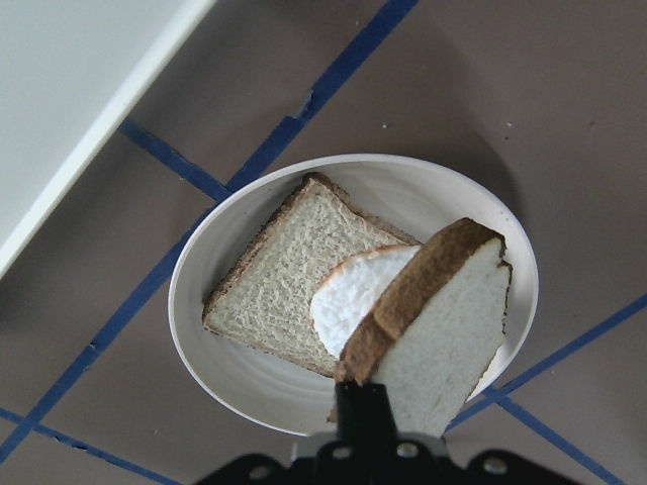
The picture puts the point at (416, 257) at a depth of 16.3 cm.
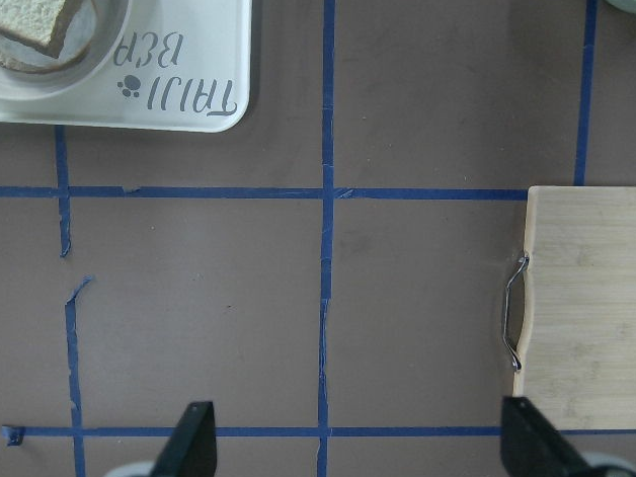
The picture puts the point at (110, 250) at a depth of 44.3 cm.
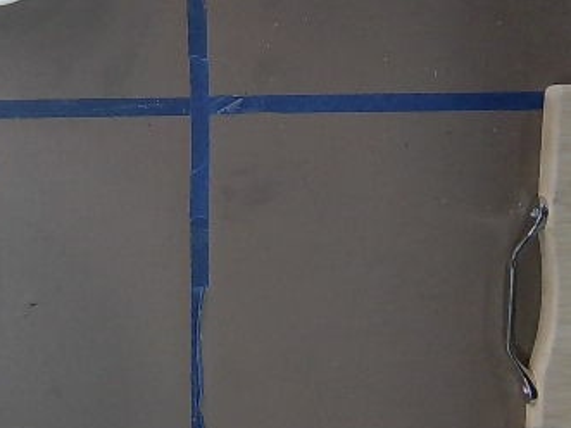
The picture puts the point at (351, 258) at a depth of 45.5 cm.
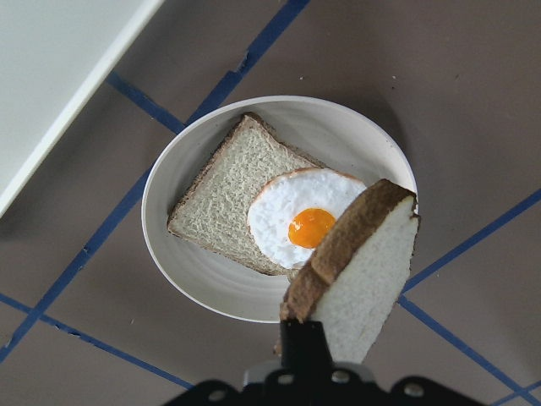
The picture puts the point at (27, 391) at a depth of 42.9 cm.
